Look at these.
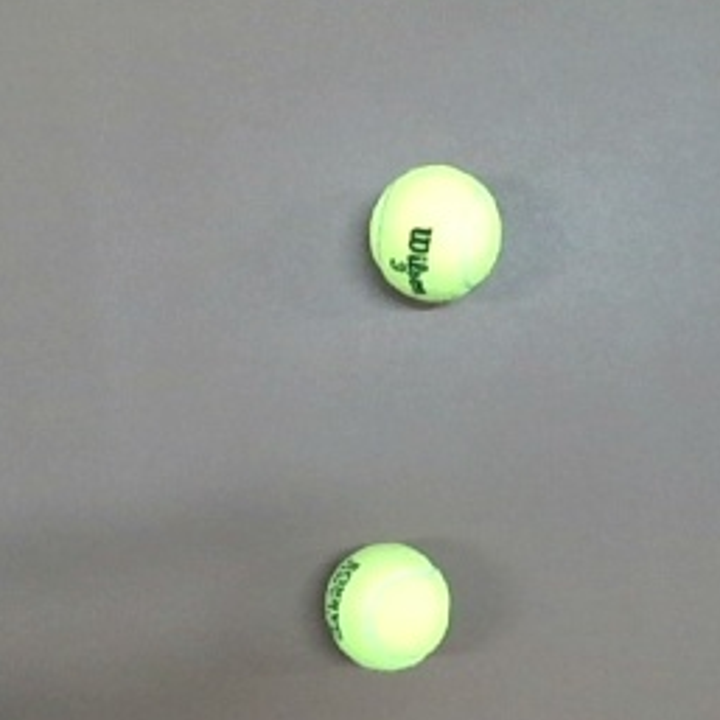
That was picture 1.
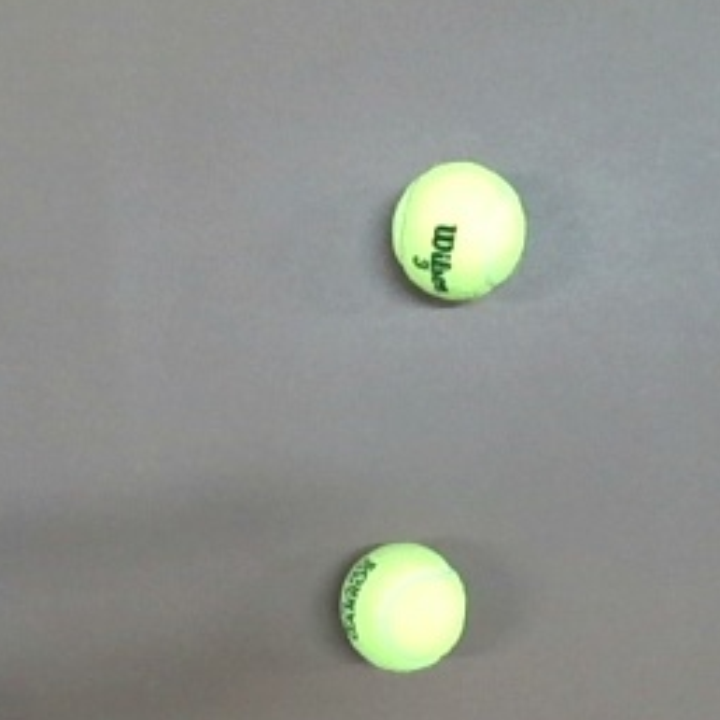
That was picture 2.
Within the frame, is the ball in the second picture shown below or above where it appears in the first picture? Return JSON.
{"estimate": "below"}
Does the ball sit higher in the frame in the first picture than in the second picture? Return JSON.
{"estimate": "yes"}
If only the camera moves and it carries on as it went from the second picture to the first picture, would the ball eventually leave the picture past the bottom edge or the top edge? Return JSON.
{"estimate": "the top edge"}
